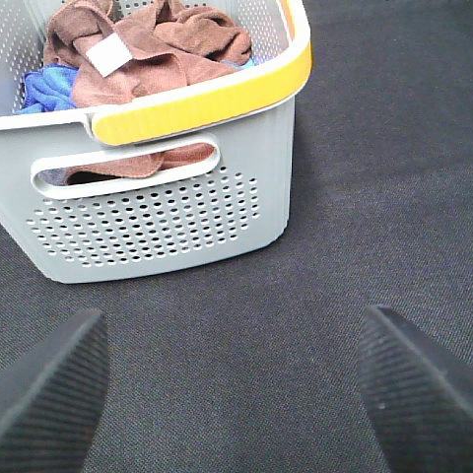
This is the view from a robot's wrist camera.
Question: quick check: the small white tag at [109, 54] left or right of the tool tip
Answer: Left.

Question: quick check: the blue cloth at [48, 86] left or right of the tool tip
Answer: Left.

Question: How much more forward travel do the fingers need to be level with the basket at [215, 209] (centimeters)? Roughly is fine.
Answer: About 25 cm.

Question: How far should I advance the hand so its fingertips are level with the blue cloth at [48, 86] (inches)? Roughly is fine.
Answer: About 16 in.

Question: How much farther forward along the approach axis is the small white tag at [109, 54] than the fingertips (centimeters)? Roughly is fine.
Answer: About 37 cm.

